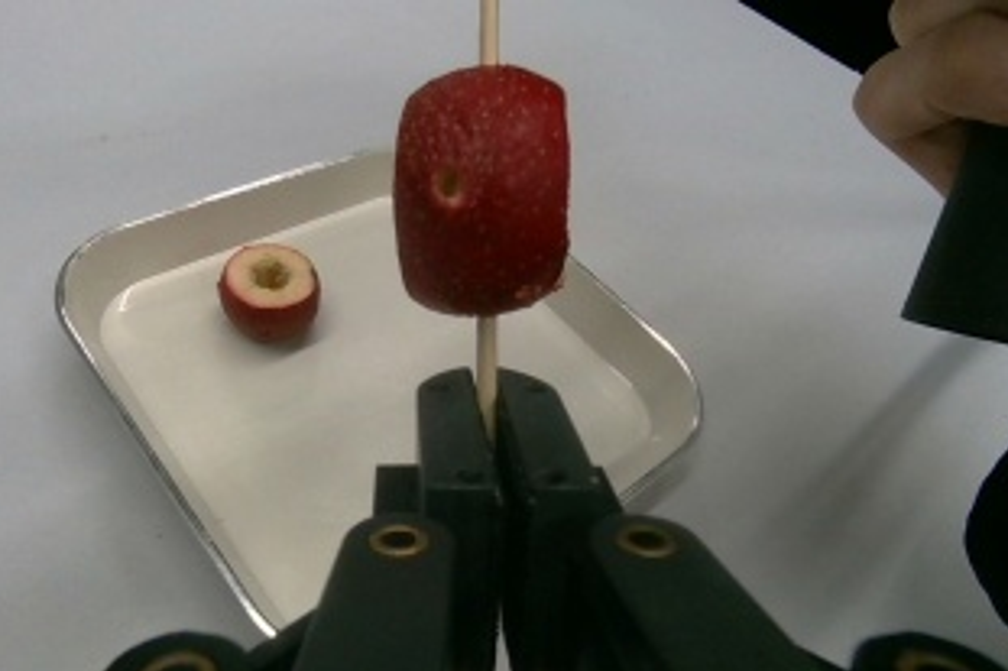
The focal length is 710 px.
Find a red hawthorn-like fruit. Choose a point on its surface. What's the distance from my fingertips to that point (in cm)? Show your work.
Where the fingertips would meet: pixel (468, 436), depth ≈ 11.4 cm
Red hawthorn-like fruit: pixel (481, 153), depth ≈ 8.2 cm
Forward = object depth - fingertip depth = 8.2 - 11.4 = -3.2 cm
Right of the fingertips ≈ -0.1 cm
Down from the fingertips ≈ -3.5 cm
Straight-line distance = √(forward² + right² + down²) = √((-3.2)² + (-0.1)² + (-3.5)²) = 4.7 cm
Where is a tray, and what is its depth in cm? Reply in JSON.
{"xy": [267, 426], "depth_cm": 19.6}
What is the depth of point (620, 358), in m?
0.23
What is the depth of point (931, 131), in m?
0.11
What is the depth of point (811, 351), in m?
0.26
